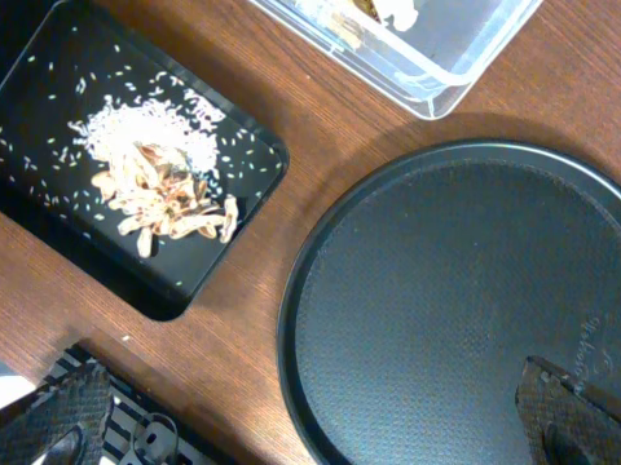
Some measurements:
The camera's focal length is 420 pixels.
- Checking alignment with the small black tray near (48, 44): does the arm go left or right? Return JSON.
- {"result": "left"}
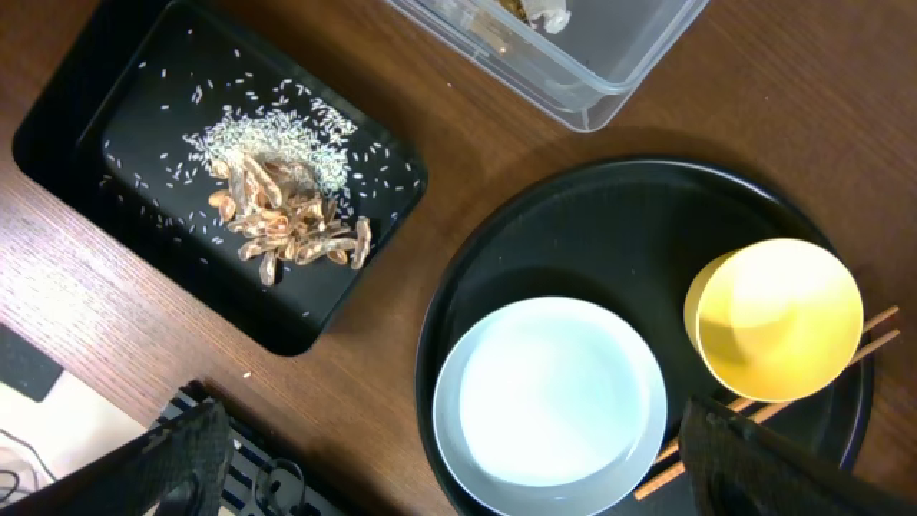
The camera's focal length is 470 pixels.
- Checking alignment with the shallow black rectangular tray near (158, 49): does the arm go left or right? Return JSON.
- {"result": "left"}
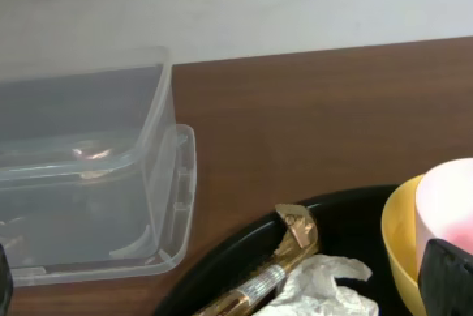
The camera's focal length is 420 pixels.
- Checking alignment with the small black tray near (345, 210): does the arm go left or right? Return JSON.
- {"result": "right"}
